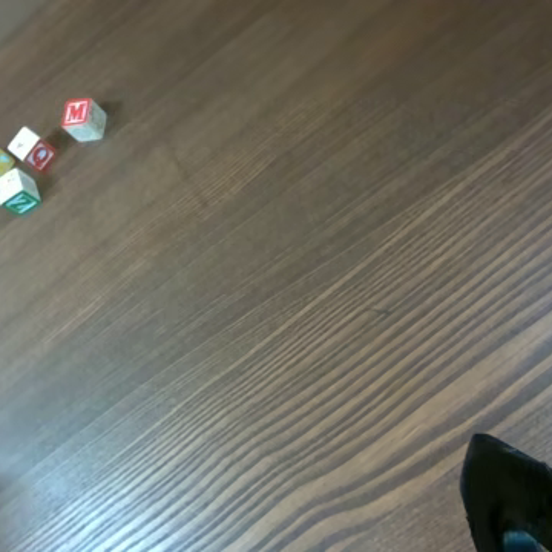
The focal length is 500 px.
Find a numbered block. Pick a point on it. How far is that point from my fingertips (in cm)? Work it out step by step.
Where the fingertips would meet: at (221, 457), depth ≈ 9.5 cm
Numbered block: at (85, 117), depth ≈ 49.5 cm
Forward = object depth - fingertip depth = 49.5 - 9.5 = 40.0 cm
Right of the fingertips ≈ -13.6 cm
Down from the fingertips ≈ -19.1 cm
Distance = √(forward² + right² + down²) = √(40.0² + (-13.6)² + (-19.1)²) = 46.4 cm
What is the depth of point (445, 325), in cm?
35.3
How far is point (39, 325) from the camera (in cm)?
47.3
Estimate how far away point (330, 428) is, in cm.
35.9
